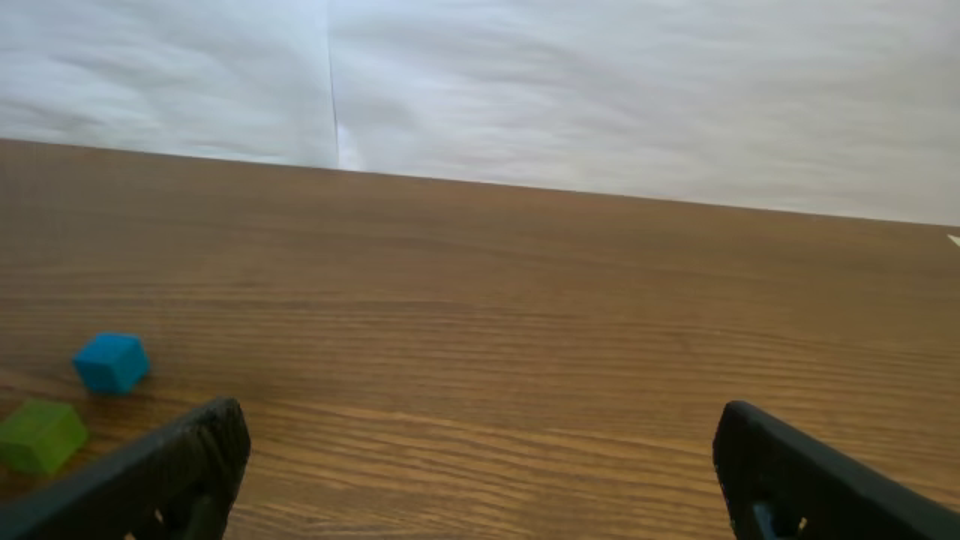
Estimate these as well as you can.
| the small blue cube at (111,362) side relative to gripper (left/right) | left |
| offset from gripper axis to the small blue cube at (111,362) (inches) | 9.0 to the left / 4.5 down |
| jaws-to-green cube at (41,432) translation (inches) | 9.1 to the left / 4.7 down / 4.2 forward |
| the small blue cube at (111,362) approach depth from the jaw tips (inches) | 6.3 |
